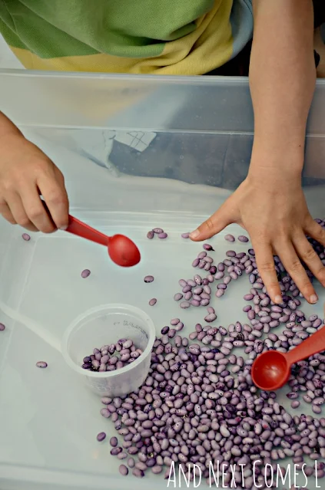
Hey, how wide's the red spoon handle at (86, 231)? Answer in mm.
10
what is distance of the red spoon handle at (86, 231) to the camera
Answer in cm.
65.4
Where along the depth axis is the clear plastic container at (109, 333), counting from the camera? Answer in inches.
28.1
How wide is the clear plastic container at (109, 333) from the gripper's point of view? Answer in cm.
7.8
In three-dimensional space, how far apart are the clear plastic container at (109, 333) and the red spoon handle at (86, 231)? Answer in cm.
10.6
